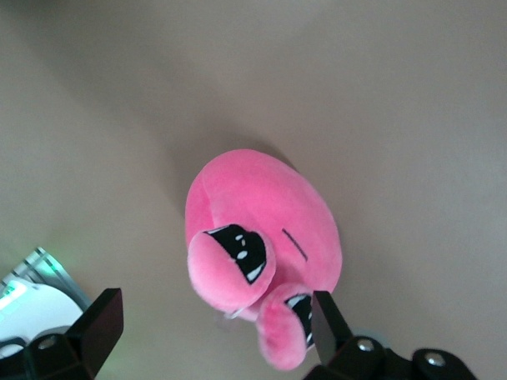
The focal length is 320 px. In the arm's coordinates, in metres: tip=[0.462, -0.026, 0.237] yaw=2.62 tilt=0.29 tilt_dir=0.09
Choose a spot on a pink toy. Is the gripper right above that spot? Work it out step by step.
Pink toy: pixel (263, 242)
Where the gripper would land: (247, 243)
Offset right in the picture ≈ 0.009 m
Offset up in the picture ≈ -0.003 m
Picture right, in the arm's axes = (cos(yaw), sin(yaw)) = (cos(2.62), sin(2.62)) = (-0.867, 0.498)
Picture up, in the arm's axes = (-sin(yaw), cos(yaw)) = (-0.498, -0.867)
Move = offset right × picture right + offset up × picture up = 0.009 × (-0.867, 0.498) + (-0.003) × (-0.498, -0.867) = (-0.006, 0.007) m
Target = tip + move = (0.462, -0.026) + (-0.006, 0.007) = (0.456, -0.019) m
Length of the move = √((-0.006)² + 0.007²) = 0.009 m
Lined up (within 0.02 m)? 0.009 < 0.02, so yes
